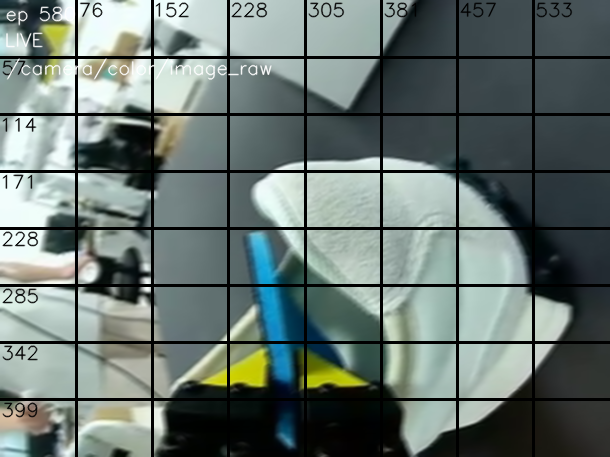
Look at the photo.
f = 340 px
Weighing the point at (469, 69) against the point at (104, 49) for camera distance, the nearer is the point at (469, 69).
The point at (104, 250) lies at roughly 228.3 centimeters from the camera.
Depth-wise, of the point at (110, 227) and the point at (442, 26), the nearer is the point at (442, 26).
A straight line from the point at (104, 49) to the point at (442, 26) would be 425.1 centimeters long.
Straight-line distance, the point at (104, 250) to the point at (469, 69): 266.4 centimeters.
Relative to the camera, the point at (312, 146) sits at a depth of 28.1 centimeters.
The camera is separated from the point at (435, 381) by 9.3 centimeters.
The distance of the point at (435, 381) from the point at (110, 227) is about 264.7 centimeters.
